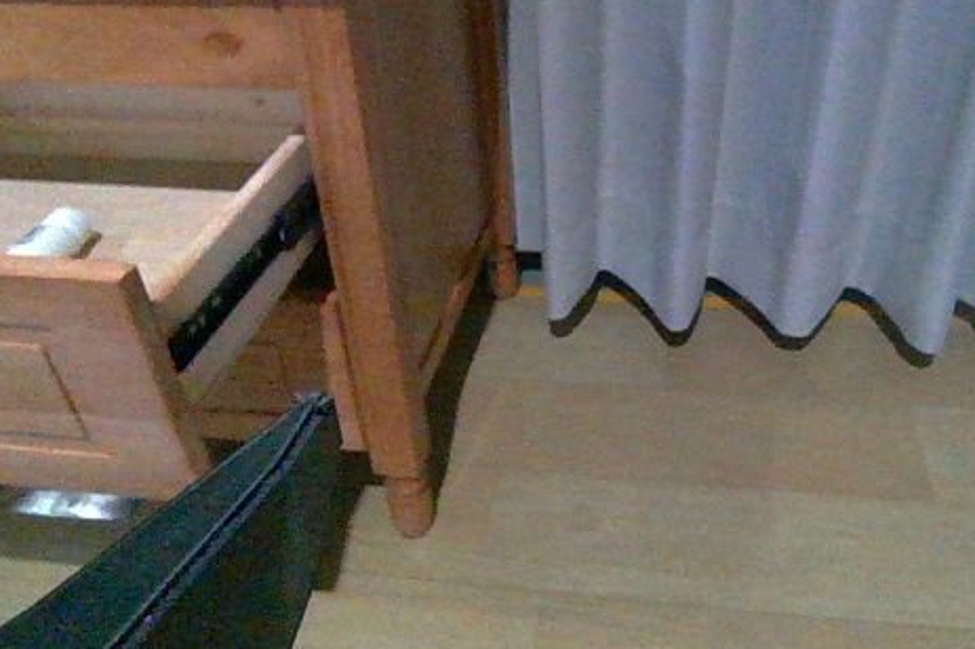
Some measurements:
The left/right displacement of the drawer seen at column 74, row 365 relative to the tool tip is 9 inches left.
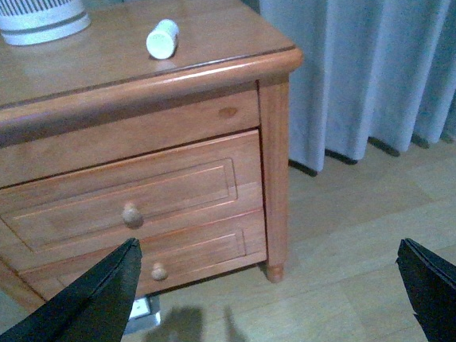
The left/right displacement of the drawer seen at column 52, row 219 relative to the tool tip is 10 inches left.
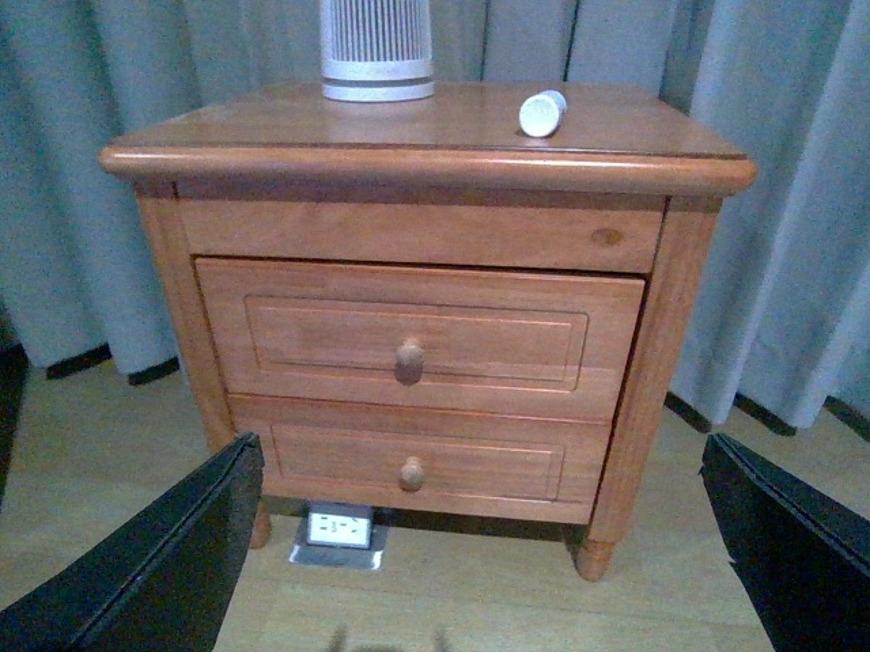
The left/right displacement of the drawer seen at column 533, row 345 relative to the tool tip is 3 inches right.
